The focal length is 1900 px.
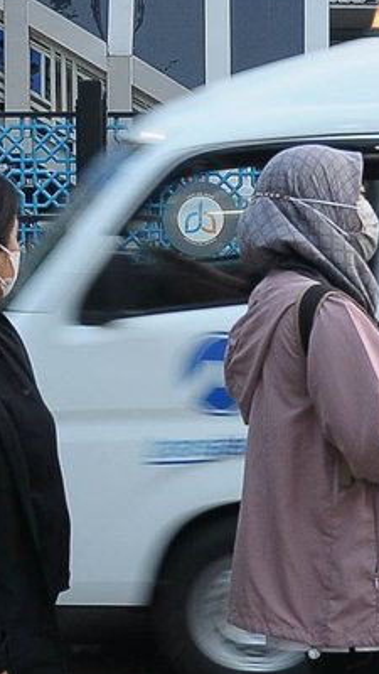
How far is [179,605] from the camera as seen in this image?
635 cm

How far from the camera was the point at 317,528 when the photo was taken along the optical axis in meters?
3.48

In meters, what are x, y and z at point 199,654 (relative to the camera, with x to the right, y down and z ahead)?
(0.04, 1.08, 6.41)

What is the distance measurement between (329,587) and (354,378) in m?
0.41

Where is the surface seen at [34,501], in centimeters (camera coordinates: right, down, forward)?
(-30, 31, 362)

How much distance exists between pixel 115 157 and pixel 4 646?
132 inches

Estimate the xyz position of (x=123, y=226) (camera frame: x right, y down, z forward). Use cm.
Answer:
(-22, -37, 636)

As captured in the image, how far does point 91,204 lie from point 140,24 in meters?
12.1

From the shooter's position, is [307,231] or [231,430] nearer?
[307,231]

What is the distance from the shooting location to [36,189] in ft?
50.5

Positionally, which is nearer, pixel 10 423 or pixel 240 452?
pixel 10 423

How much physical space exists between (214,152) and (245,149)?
11cm

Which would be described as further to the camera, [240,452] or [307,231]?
[240,452]

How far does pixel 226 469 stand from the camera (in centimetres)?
625

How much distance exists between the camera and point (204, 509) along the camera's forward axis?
627cm

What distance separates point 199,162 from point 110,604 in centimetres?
151

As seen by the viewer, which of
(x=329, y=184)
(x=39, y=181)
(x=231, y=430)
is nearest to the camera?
(x=329, y=184)

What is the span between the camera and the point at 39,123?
15383mm

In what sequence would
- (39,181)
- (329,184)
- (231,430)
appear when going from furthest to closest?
(39,181)
(231,430)
(329,184)

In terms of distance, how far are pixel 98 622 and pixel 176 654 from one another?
504mm

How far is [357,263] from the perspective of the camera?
11.5 feet

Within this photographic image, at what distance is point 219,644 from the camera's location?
6.42m

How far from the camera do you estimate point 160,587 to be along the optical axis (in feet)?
20.8
